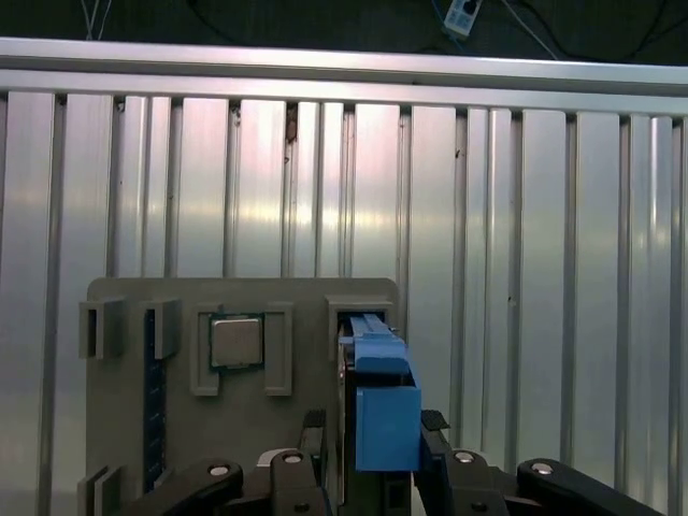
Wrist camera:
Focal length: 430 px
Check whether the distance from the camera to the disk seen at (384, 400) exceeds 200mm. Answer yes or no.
no
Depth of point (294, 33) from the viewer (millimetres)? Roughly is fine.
1145mm
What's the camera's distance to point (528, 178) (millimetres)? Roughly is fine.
302mm
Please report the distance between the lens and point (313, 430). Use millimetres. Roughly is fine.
140mm
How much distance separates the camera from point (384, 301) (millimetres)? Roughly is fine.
280mm
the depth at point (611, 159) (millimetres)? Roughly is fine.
304mm
